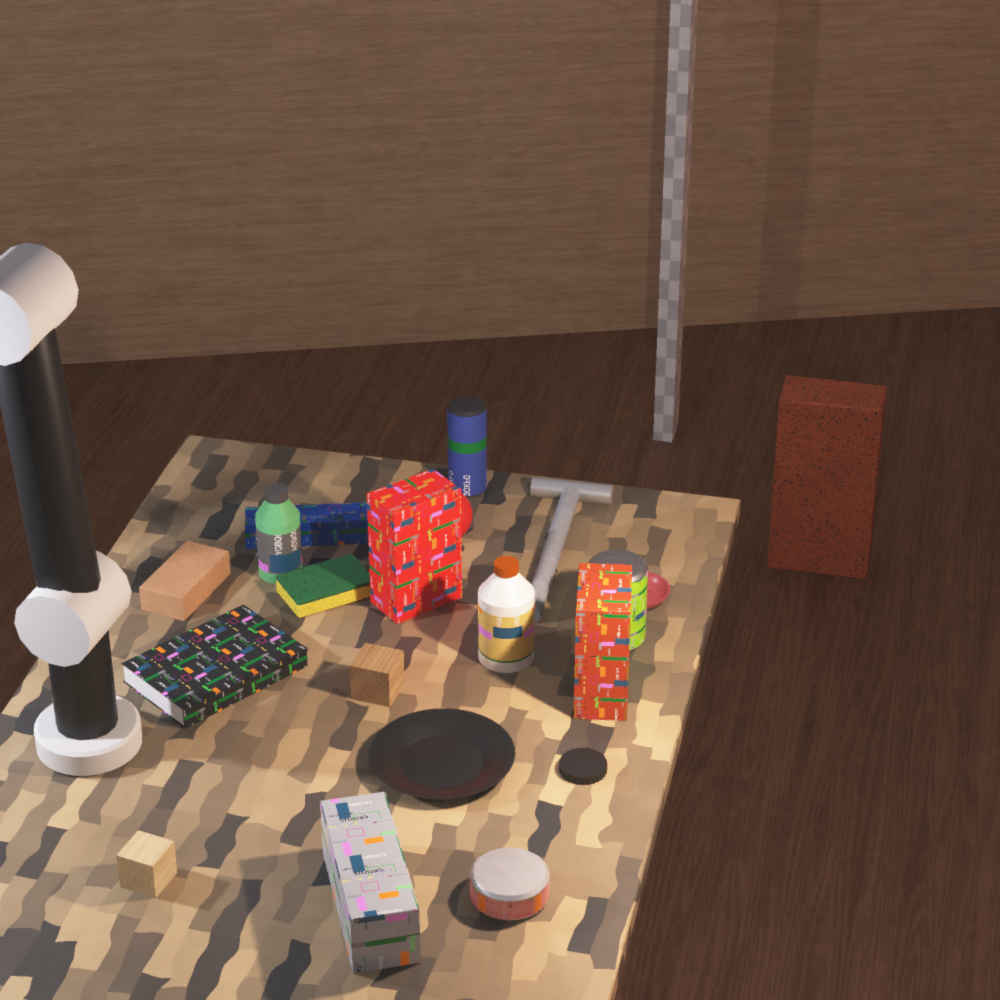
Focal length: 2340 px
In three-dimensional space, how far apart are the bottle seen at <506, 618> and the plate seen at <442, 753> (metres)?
0.19 m
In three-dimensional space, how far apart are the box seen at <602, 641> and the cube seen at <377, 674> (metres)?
0.27 m
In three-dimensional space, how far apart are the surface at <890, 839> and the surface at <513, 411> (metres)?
1.59 m
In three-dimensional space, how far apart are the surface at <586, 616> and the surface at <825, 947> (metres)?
1.27 m
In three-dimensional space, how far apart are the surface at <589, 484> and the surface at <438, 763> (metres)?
0.61 m
